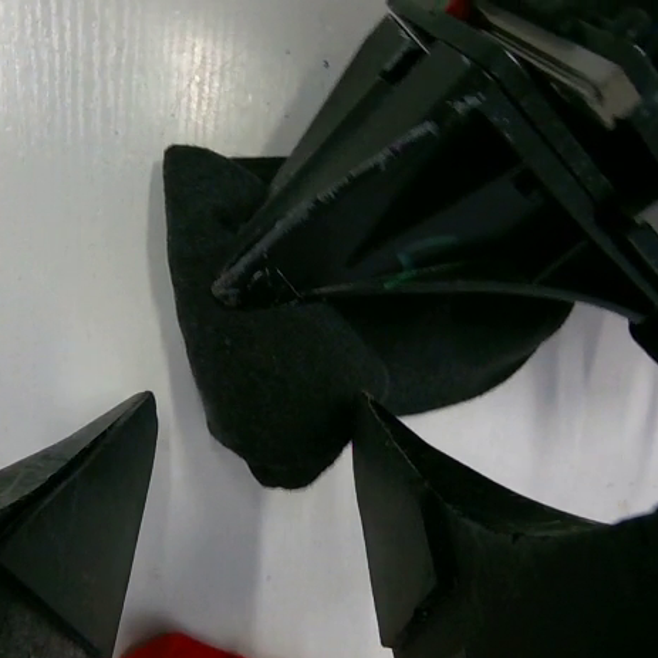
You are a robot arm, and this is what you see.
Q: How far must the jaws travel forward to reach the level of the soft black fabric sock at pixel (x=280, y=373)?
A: 1.1 cm.
